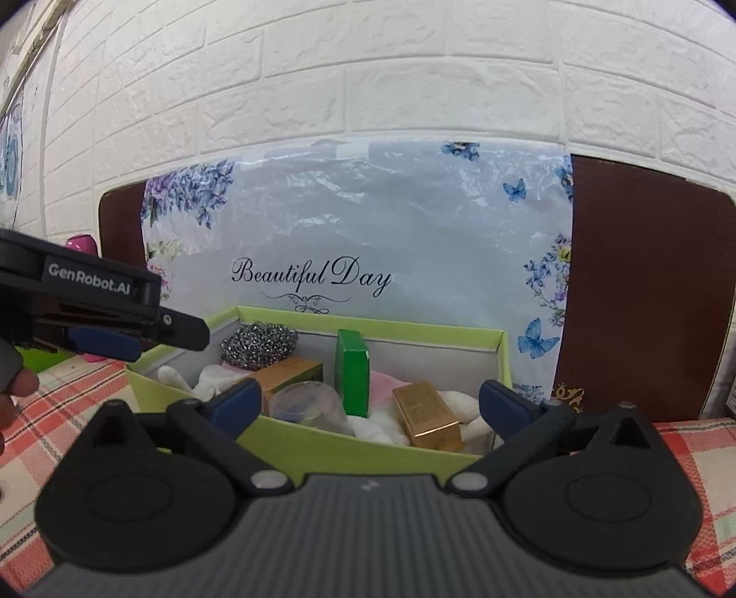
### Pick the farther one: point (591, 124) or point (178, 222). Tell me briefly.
Point (178, 222) is the farther one.

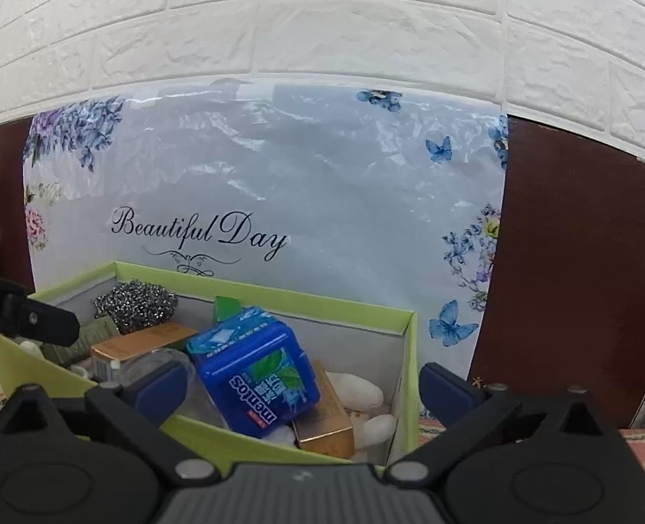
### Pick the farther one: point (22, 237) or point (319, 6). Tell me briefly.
Point (22, 237) is the farther one.

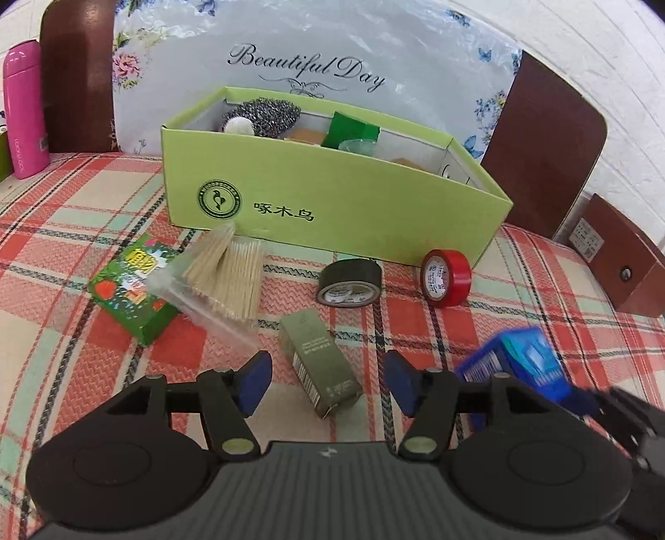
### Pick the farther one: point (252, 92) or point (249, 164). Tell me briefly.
Point (252, 92) is the farther one.

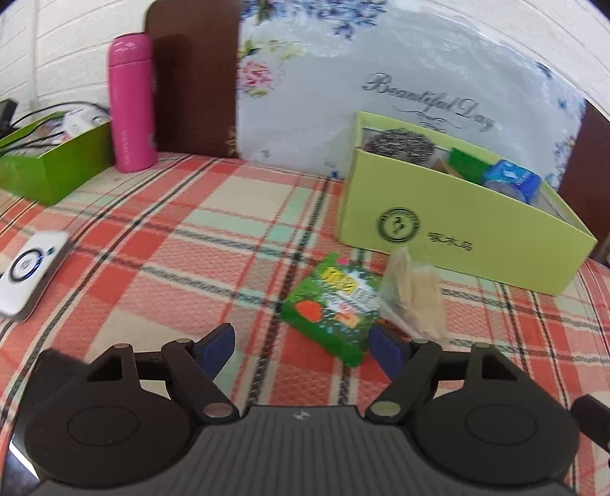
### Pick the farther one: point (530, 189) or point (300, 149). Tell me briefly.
Point (300, 149) is the farther one.

